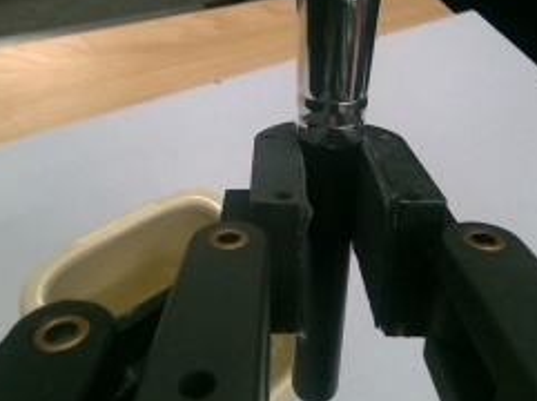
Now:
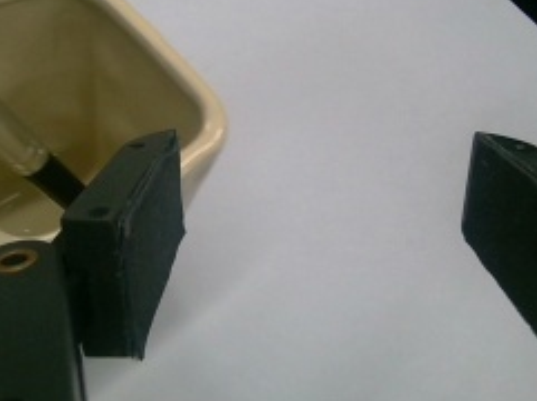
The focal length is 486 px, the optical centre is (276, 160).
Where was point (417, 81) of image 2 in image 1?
[497, 210]
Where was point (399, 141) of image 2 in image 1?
hidden
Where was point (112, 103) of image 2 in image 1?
hidden
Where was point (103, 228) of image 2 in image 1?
on the gripper
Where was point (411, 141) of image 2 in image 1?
hidden
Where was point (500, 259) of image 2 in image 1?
on the gripper
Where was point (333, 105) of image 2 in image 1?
hidden
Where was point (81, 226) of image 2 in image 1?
on the gripper
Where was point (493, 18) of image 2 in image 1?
out of view
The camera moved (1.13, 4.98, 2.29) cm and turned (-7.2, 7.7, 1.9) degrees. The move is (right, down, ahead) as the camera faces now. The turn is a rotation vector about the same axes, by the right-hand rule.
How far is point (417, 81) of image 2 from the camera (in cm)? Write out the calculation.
In image 1: (497, 210)
Lens distortion: small
With the camera's turn undone = (497, 210) rotated by (7.2, -7.7, -1.9) degrees = (422, 142)
Disparity in y = 142 - 81 = 61 px
Pixels from centre = 142 - 160 = -18 px
Depth = (focal length * move down - pixels from centre * move ahead) / disparity = (486 * 4.98 - (-18) * 2.29) / 61 = (2420.28 - (-41.22)) / 61 = 2461.5 / 61 = 40.4 cm
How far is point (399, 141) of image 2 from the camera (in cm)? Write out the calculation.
In image 1: hidden, so can't triangulate
Estimated depth ≈ 35.2 cm
